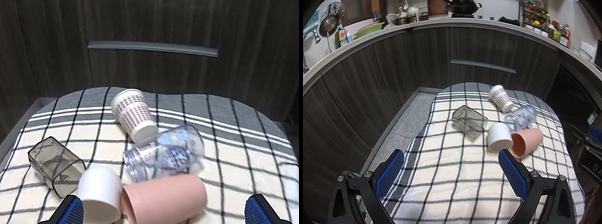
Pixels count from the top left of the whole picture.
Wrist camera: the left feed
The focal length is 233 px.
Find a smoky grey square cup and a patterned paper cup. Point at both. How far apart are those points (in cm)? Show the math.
Smoky grey square cup: at (55, 162), depth: about 33.4 cm
Patterned paper cup: at (134, 113), depth: about 42.5 cm
Difference across the image: about 14.2 cm
Depth difference = 42.5 - 33.4 = 9.1 cm
Total distance = sqrt(difference across the image^2 + depth difference^2) = sqrt(14.2^2 + 9.1^2) = 16.9 cm
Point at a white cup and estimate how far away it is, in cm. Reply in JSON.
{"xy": [101, 192], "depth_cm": 29.1}
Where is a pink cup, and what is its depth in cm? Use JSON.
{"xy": [164, 207], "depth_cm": 28.6}
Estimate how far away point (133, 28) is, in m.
0.914
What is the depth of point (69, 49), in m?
1.008
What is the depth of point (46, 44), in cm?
99.5
